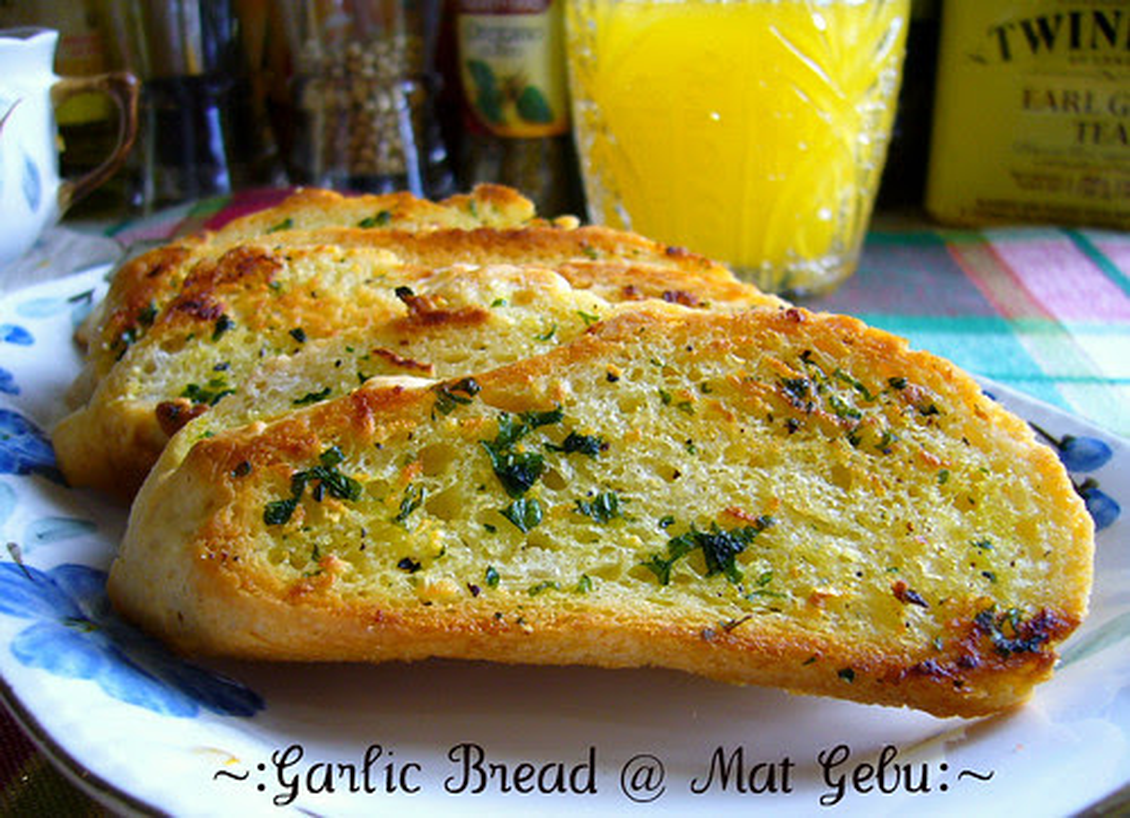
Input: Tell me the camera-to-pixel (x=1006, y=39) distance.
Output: Depth: 21.1 in.
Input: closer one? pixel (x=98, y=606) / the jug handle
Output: Pixel (x=98, y=606) is closer to the camera.
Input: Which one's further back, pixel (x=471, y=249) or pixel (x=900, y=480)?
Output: Pixel (x=471, y=249) is deeper.
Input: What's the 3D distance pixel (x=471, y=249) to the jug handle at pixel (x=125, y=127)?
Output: About 5.7 in apart.
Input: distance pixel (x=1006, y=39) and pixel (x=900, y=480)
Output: I get 11.6 in.
